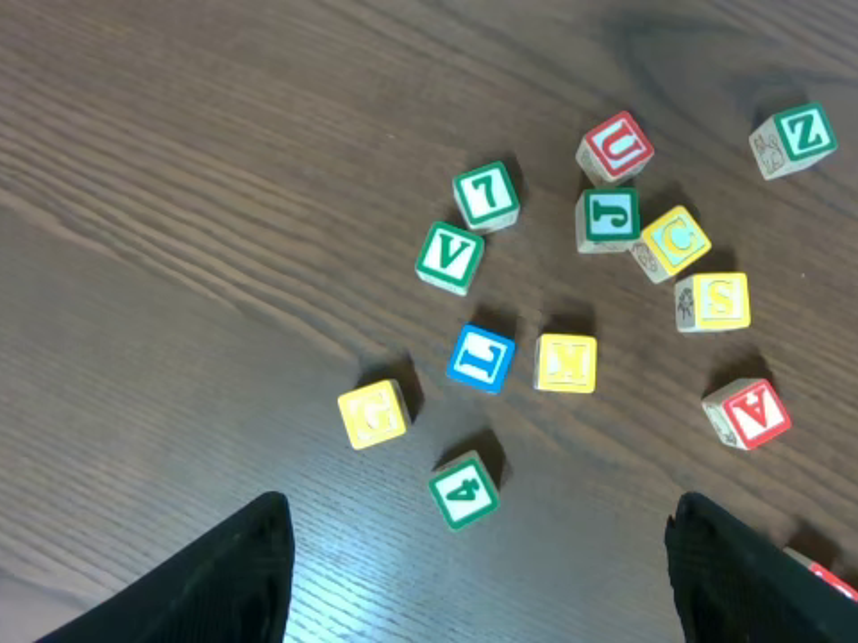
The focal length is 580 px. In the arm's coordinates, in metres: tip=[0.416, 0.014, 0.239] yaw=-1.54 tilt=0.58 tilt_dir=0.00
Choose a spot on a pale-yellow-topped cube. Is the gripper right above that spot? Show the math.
Pale-yellow-topped cube: pixel (374, 417)
Spot straight below the gripper: (464, 431)
Offset right in the picture ≈ -0.048 m
Offset up in the picture ≈ 0.008 m
Picture right, in the arm's axes = (cos(yaw), sin(yaw)) = (cos(-1.54), sin(-1.54)) = (0.031, -1.000)
Picture up, in the arm's axes = (-sin(yaw), cos(yaw)) = (1.000, 0.031)
Move = offset right × picture right + offset up × picture up = -0.048 × (0.031, -1.000) + 0.008 × (1.000, 0.031) = (0.007, 0.048) m
Target = tip + move = (0.416, 0.014) + (0.007, 0.048) = (0.423, 0.062) m
Length of the move = √(0.007² + 0.048²) = 0.049 m
Lined up (within 0.02 m)? 0.049 ≥ 0.02, so no
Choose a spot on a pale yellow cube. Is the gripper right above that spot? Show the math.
Pale yellow cube: pixel (712, 295)
Spot straight below the gripper: (464, 431)
Offset right in the picture ≈ 0.134 m
Offset up in the picture ≈ 0.076 m
Picture right, in the arm's axes = (cos(yaw), sin(yaw)) = (cos(-1.54), sin(-1.54)) = (0.031, -1.000)
Picture up, in the arm's axes = (-sin(yaw), cos(yaw)) = (1.000, 0.031)
Move = offset right × picture right + offset up × picture up = 0.134 × (0.031, -1.000) + 0.076 × (1.000, 0.031) = (0.080, -0.132) m
Target = tip + move = (0.416, 0.014) + (0.080, -0.132) = (0.496, -0.118) m
Length of the move = √(0.080² + (-0.132)²) = 0.154 m
Lined up (within 0.02 m)? 0.154 ≥ 0.02, so no
